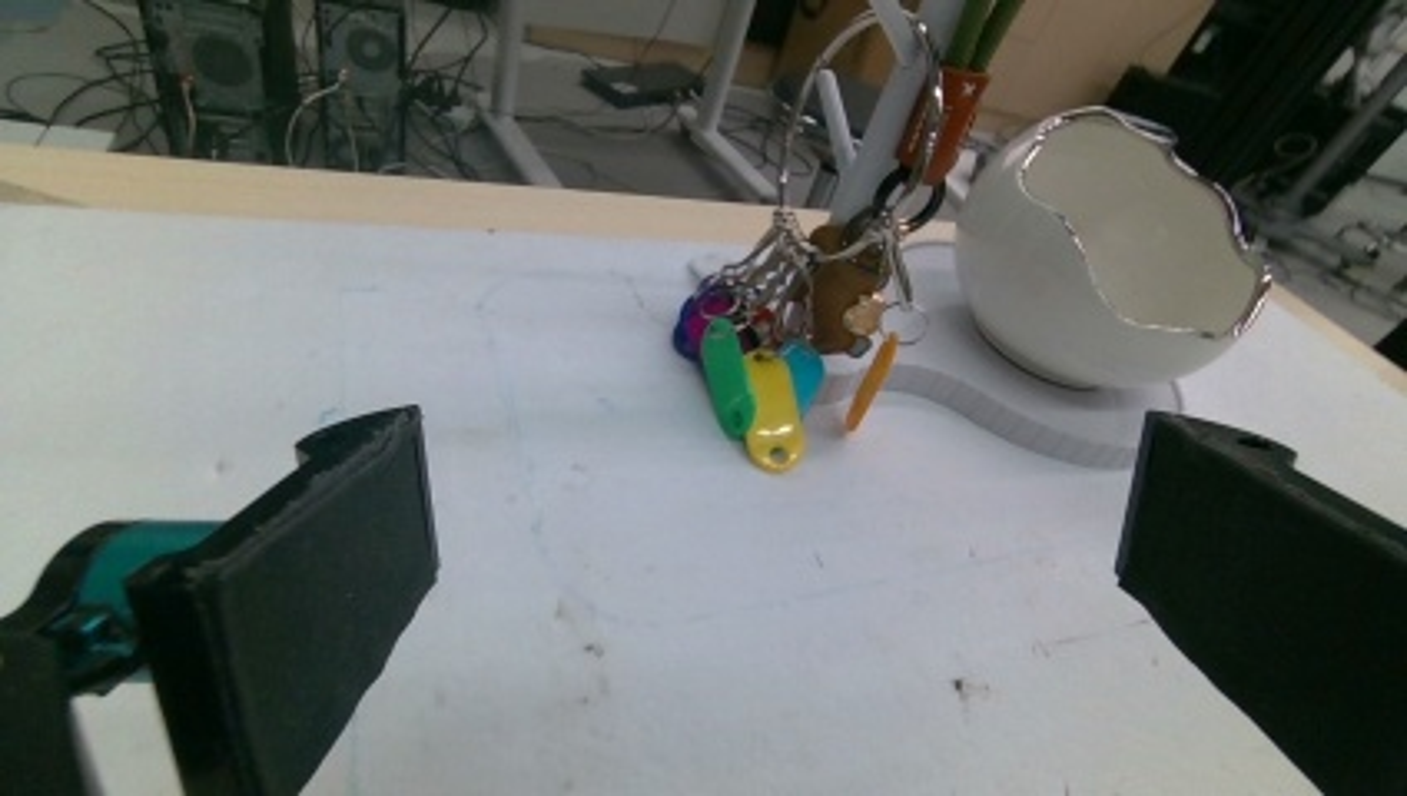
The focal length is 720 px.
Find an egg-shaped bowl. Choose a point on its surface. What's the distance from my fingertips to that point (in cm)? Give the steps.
Where the fingertips would meet: pixel (770, 437), depth ≈ 11.2 cm
Egg-shaped bowl: pixel (1110, 250), depth ≈ 37.6 cm
Ahead = object depth − fingertip depth = 37.6 − 11.2 = 26.4 cm
Right of the fingertips ≈ 20.4 cm
Down from the fingertips ≈ -8.3 cm
Distance = √(ahead² + right² + down²) = √(26.4² + 20.4² + (-8.3)²) = 34.4 cm
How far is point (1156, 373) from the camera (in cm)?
30.8
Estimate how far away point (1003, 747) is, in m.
0.21
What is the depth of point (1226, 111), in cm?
117.6
